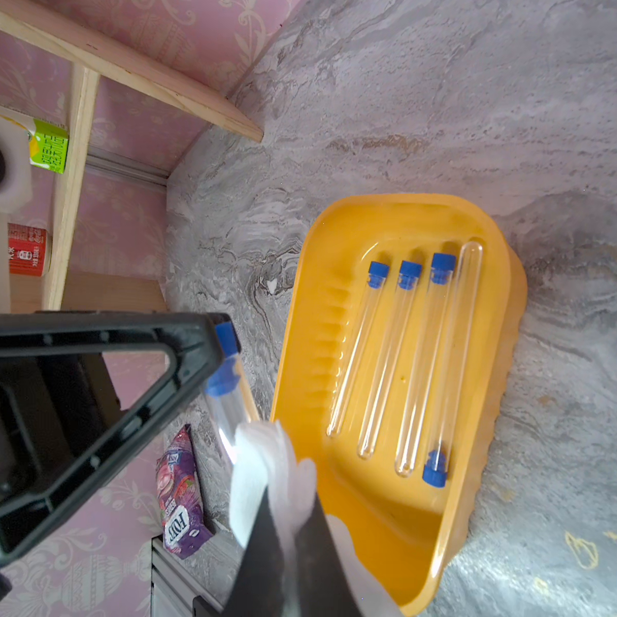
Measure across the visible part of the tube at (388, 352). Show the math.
Physical size ≈ 15.9 cm
Endpoints: (361, 457), (412, 262)
Size in the image = √((412 - 361)² + (457 - 262)²) = 202 px
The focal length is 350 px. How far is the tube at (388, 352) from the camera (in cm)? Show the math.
Distance from the camera = focal length × physical size / size in the image = 350 × 15.9 / 202 = 27.5 cm
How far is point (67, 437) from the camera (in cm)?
11.8
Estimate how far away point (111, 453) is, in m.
0.10
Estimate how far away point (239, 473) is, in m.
0.09
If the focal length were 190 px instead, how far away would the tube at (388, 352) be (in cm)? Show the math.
Distance from the camera = focal length × physical size / size in the image = 190 × 15.9 / 202 = 15.0 cm
